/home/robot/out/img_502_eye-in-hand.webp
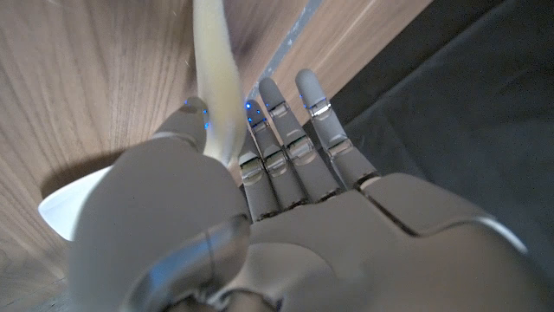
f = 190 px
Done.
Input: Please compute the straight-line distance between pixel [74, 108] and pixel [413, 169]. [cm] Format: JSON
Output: {"answer_cm": 51.5}
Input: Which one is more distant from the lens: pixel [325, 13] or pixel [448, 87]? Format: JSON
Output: {"answer": "pixel [448, 87]"}
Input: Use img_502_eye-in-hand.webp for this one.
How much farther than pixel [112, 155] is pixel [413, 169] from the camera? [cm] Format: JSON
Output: {"answer_cm": 18.0}
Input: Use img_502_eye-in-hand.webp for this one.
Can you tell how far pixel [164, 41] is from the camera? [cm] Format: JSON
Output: {"answer_cm": 14.7}
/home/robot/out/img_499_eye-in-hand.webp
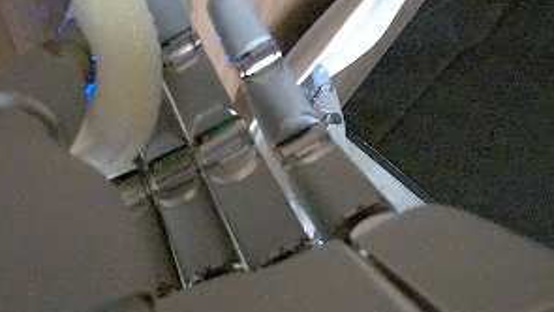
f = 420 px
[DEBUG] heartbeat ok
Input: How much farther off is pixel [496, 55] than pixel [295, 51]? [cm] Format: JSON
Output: {"answer_cm": 46.9}
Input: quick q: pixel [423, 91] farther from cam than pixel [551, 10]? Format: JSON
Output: {"answer": true}
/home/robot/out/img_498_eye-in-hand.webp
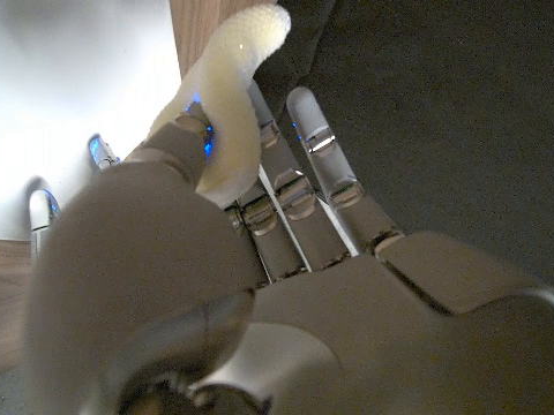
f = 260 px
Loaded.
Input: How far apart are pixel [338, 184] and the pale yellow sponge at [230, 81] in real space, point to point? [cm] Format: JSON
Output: {"answer_cm": 6.1}
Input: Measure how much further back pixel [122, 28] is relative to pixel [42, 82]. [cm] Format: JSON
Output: {"answer_cm": 2.9}
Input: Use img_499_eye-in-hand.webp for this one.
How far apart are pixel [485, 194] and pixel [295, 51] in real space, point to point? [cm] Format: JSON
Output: {"answer_cm": 73.5}
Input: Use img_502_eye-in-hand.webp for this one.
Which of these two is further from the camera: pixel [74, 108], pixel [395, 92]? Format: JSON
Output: {"answer": "pixel [395, 92]"}
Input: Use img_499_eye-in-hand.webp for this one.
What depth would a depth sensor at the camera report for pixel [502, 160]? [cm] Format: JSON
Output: {"answer_cm": 87.1}
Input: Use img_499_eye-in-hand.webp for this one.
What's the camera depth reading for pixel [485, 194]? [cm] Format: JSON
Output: {"answer_cm": 93.2}
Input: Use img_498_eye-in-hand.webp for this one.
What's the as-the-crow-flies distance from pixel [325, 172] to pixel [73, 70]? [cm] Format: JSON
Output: {"answer_cm": 18.4}
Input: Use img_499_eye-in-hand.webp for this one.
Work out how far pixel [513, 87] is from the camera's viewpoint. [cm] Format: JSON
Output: {"answer_cm": 78.7}
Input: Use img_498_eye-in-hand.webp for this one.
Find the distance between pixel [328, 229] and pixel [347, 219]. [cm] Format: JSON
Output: {"answer_cm": 1.0}
